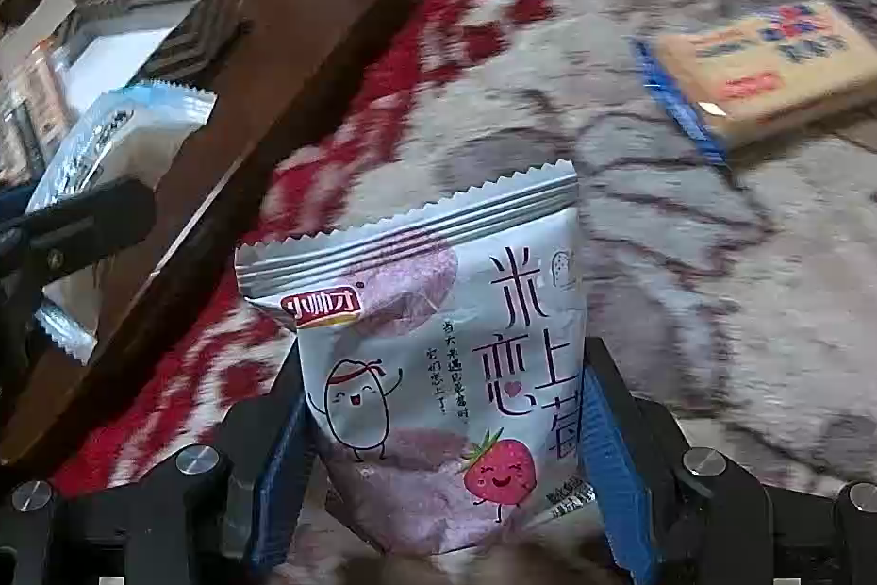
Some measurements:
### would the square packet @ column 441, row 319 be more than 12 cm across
no

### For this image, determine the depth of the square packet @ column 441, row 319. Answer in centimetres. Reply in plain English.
Around 9.7 cm.

